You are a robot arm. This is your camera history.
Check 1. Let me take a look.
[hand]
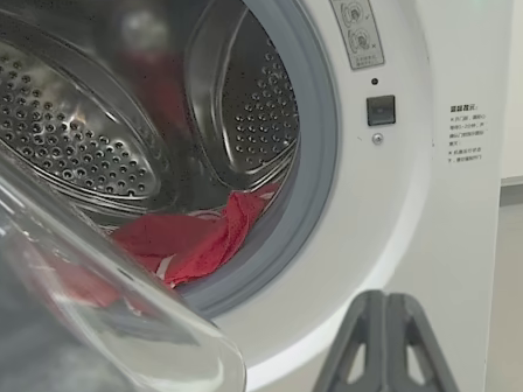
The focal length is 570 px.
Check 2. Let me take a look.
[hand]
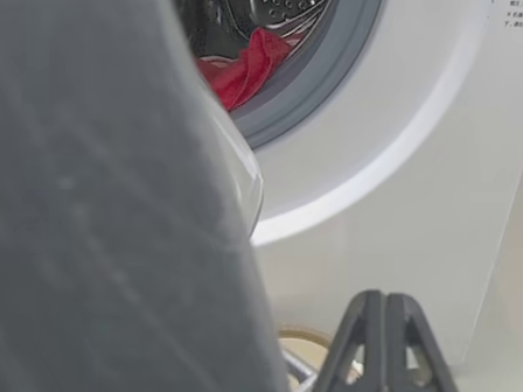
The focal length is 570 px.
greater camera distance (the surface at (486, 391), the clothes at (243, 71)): the surface at (486, 391)
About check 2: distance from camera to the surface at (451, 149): 42 centimetres
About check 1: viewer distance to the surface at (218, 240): 51 centimetres
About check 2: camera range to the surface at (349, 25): 38 centimetres
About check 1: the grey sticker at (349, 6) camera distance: 37 centimetres
